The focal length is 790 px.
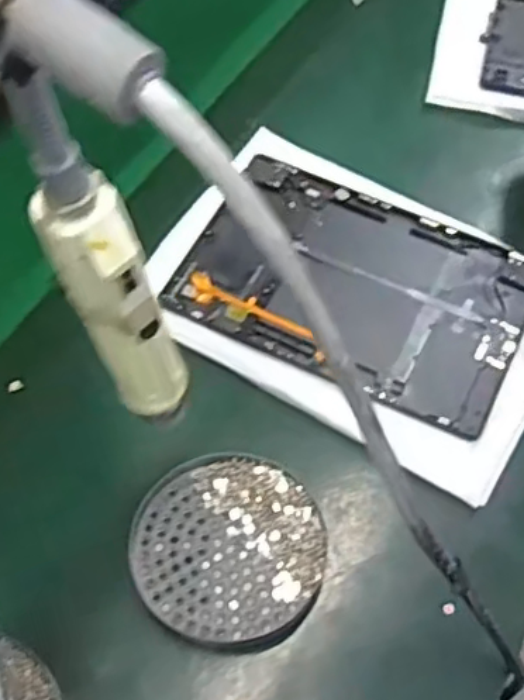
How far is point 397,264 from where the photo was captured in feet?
1.918

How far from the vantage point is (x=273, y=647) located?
44.2cm

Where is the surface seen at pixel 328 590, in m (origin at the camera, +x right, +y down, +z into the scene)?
(0.040, 0.144, 0.453)

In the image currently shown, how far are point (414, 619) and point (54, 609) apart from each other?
21.6 centimetres

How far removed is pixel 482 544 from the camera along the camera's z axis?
0.471m

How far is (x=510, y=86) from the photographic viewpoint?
68.7 centimetres

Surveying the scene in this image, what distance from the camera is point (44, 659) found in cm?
43.8

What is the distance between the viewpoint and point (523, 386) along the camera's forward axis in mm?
528

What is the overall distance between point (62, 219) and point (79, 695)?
11.02 inches

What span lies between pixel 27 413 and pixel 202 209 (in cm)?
19.2

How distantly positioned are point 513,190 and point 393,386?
0.721 feet

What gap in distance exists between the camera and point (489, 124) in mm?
678

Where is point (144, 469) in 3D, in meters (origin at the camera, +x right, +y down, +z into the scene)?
(-0.078, 0.083, 0.529)

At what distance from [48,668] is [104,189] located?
271 mm

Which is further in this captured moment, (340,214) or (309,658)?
(340,214)

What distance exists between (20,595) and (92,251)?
265 mm

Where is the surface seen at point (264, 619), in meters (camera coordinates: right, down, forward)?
(0.001, 0.157, 0.444)

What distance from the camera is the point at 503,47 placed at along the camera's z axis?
72.0 centimetres

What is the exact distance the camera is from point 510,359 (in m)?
0.539
